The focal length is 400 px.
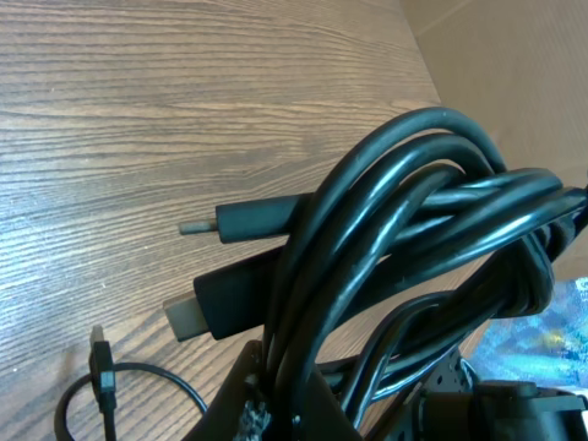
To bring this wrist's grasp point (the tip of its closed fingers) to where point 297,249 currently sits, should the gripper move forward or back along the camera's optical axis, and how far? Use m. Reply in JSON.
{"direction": "back", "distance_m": 0.020}

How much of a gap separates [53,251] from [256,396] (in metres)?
0.236

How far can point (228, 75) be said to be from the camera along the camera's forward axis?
0.418m

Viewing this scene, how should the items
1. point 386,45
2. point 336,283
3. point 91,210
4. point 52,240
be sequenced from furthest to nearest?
point 386,45, point 91,210, point 52,240, point 336,283

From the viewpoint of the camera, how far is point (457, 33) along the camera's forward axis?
83.2 centimetres

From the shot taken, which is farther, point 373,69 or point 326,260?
point 373,69

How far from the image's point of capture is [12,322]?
0.225 metres

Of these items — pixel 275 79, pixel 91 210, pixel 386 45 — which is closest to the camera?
pixel 91 210

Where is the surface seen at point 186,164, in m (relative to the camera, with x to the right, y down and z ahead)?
(-0.094, -0.049, 0.346)

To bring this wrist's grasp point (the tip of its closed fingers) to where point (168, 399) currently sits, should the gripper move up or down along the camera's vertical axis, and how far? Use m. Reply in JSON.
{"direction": "down", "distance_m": 0.092}

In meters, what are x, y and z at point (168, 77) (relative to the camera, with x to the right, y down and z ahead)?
(-0.115, -0.131, 0.360)

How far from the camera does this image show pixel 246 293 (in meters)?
0.083

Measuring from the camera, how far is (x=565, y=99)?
74.6 cm

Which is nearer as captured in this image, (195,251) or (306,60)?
(195,251)

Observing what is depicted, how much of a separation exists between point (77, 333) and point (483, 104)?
2.778 feet

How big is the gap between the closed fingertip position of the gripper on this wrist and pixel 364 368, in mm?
39

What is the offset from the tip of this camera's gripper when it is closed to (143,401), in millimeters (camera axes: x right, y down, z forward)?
(-97, 88, 168)

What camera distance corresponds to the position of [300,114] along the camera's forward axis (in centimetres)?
48.9

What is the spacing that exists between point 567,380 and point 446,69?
72.0 centimetres

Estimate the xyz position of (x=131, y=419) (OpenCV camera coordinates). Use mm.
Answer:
(-106, 130, 255)

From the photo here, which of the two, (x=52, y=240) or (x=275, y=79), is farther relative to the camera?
(x=275, y=79)

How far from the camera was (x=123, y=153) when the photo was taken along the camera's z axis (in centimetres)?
30.6

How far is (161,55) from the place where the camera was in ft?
1.183

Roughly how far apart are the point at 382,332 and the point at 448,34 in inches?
34.73

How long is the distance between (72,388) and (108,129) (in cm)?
18.5

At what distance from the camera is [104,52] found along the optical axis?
32.0cm

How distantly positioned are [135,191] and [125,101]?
7.9 cm
